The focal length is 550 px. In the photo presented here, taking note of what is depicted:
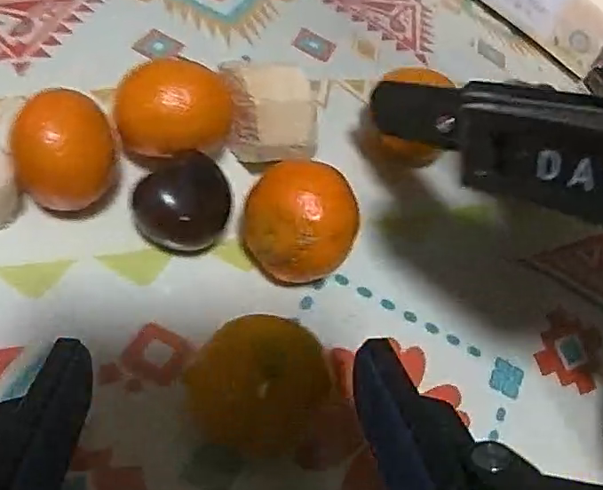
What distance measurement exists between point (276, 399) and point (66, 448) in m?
0.044

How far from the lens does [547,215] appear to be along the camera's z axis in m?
0.217

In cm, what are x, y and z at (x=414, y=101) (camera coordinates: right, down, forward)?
(3.5, -4.3, 16.1)

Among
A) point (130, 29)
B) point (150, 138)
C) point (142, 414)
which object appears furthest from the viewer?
point (130, 29)

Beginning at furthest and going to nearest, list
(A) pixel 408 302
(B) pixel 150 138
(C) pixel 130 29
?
(C) pixel 130 29, (A) pixel 408 302, (B) pixel 150 138

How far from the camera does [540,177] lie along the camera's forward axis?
103 millimetres

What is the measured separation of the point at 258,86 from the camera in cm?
16.0

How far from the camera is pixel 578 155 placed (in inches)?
3.80

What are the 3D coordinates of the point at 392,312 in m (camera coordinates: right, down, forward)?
(0.028, 0.021, 0.167)

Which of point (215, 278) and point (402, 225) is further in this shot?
point (402, 225)

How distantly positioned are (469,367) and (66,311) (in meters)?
0.121

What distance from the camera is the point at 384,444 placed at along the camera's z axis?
0.098 metres

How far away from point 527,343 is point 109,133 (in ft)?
0.495

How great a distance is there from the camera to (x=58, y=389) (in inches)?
3.40

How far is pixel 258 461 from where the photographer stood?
13.0 centimetres

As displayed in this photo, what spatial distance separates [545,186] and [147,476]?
0.362ft

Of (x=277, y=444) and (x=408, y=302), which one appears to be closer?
(x=277, y=444)

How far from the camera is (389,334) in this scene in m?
0.163

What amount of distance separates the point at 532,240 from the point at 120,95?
0.532 feet

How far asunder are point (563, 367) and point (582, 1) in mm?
215

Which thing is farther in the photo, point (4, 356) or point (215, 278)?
point (215, 278)

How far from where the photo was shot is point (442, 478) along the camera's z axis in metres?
0.077

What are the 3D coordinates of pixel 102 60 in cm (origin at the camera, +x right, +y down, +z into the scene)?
(-7.7, -7.2, 19.4)
